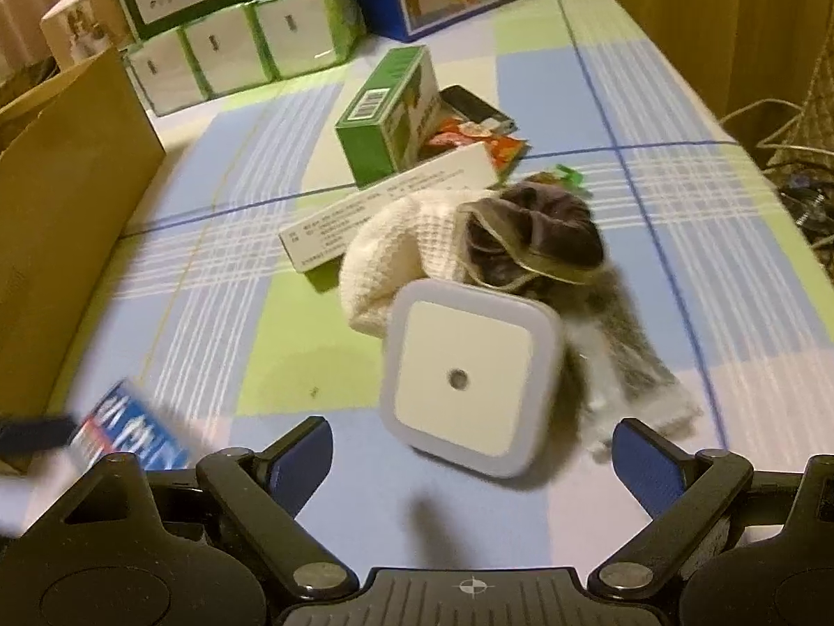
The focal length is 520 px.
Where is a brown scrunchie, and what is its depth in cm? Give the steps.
Position in the image: (533, 231)
Edges: (462, 243), (596, 227)
Span in pixels = √((596 − 462)² + (243 − 227)²) = 135 px
Actual span ≈ 5.5 cm
Distance from the camera = focal length × actual span ÷ span in pixels = 520 × 5.5 ÷ 135 = 21.2 cm
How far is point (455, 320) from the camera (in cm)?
18.8
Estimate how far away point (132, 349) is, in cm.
27.8
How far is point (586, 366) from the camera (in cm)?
20.1
